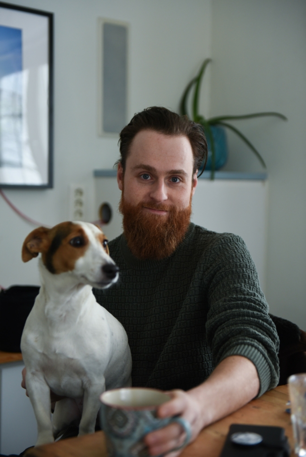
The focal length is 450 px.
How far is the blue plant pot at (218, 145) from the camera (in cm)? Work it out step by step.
Opposite edges: (216, 125), (216, 170)
Real size ~ 22.7 cm
Apparent size = 170 - 125 = 45 px
Depth = focal length * real size / apparent size = 450 * 22.7 / 45 = 227.0 cm
